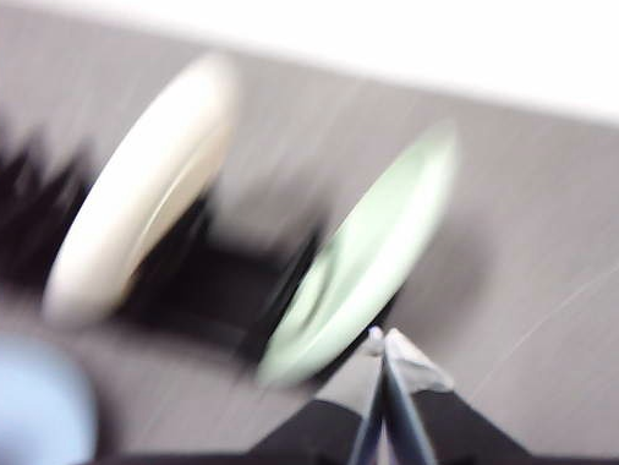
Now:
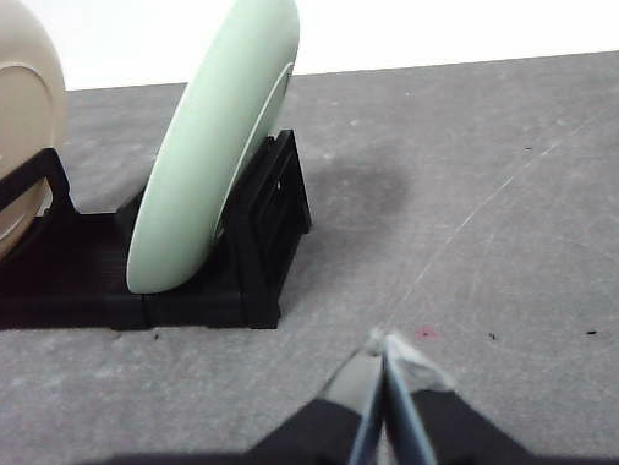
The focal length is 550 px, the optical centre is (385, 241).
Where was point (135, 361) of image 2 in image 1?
[259, 404]
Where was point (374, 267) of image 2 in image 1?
[450, 359]
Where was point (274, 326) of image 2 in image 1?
hidden
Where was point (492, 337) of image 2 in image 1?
hidden
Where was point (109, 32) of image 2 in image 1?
out of view
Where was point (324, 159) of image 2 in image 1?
hidden
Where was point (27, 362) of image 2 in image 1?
[178, 381]
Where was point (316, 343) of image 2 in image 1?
hidden
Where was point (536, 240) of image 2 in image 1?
[588, 369]
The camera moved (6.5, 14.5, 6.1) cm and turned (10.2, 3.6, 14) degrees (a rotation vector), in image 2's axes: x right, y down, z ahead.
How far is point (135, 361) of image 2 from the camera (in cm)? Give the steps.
Match in image 1: (259, 404)
Lens distortion: small
Corrected for the turn = (259, 404) rotated by (-10.2, -3.6, -14) degrees = (271, 554)
Shift in y = 554 - 361 = 193 px
Pixels from centre = 554 - 241 = 313 px
Depth = (focal length · move down - pixels from centre · move ahead) / shift = (550 · 14.5 - 313 · 6.1) / 193 = (7975 - 1909.3) / 193 = 6065.7 / 193 = 31.4 cm
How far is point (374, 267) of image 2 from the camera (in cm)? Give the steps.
Match in image 1: (450, 359)
Lens distortion: small
Corrected for the turn = (450, 359) rotated by (-10.2, -3.6, -14) degrees = (458, 448)
Shift in y = 448 - 267 = 181 px
Pixels from centre = 448 - 241 = 207 px
Depth = (focal length · move down - pixels from centre · move ahead) / shift = (550 · 14.5 - 207 · 6.1) / 181 = (7975 - 1262.7) / 181 = 6712.3 / 181 = 37.1 cm
